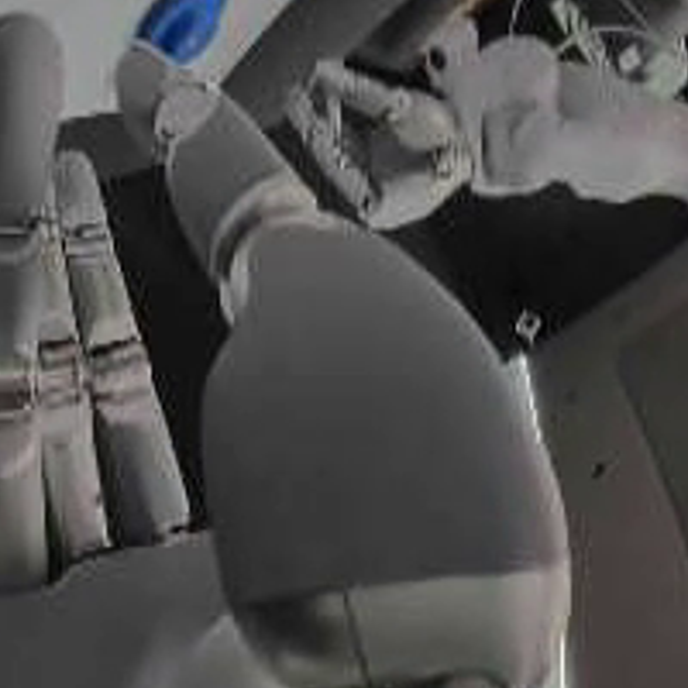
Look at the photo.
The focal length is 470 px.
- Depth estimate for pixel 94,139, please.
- 28.8 centimetres
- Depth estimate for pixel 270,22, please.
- 37.5 centimetres
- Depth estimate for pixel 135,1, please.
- 19.0 centimetres
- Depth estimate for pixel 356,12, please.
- 55.3 centimetres
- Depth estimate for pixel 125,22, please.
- 19.8 centimetres
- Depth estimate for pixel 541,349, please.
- 341.2 centimetres
